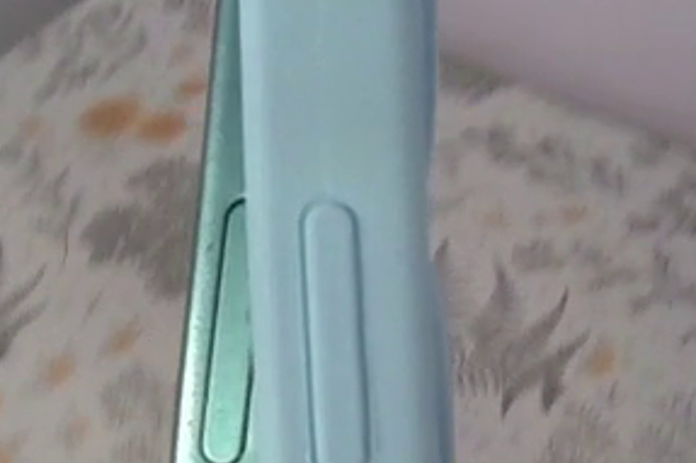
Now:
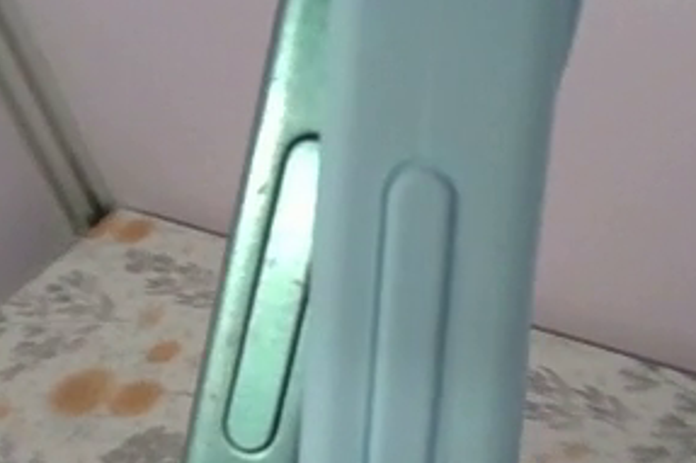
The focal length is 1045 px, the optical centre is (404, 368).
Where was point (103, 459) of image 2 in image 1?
[126, 181]
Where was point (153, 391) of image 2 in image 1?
[179, 123]
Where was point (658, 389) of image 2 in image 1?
[664, 166]
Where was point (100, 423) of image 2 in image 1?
[126, 147]
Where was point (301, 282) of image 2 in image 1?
moved
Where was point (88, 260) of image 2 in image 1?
out of view
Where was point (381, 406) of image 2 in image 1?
moved
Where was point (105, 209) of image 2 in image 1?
out of view
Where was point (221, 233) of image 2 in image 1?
out of view
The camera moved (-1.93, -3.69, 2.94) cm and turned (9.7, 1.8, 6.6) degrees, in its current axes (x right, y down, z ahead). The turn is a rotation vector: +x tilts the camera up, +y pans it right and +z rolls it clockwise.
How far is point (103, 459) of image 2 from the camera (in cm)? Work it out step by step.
Same point in image 1: (126, 181)
Lens distortion: small
With the camera's turn undone = (126, 181) rotated by (-9.7, -1.8, -6.6) degrees = (85, 393)
Parallax in y = 393 - 459 = -66 px
Pixels from centre = 393 - 368 = 25 px
Depth = (focal length × move down - pixels from centre × move ahead) / parallax = (1045 × (-3.69) - 25 × 2.94) / (-66) = (-3856.05 - 73.5) / (-66) = -3929.55 / (-66) = 59.5 cm
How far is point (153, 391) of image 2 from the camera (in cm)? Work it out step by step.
Same point in image 1: (179, 123)
Lens distortion: small
With the camera's turn undone = (179, 123) rotated by (-9.7, -1.8, -6.6) degrees = (134, 331)
Parallax in y = 331 - 391 = -60 px
Pixels from centre = 331 - 368 = -37 px
Depth = (focal length × move down - pixels from centre × move ahead) / parallax = (1045 × (-3.69) - (-37) × 2.94) / (-60) = (-3856.05 - (-108.78)) / (-60) = -3747.27 / (-60) = 62.5 cm
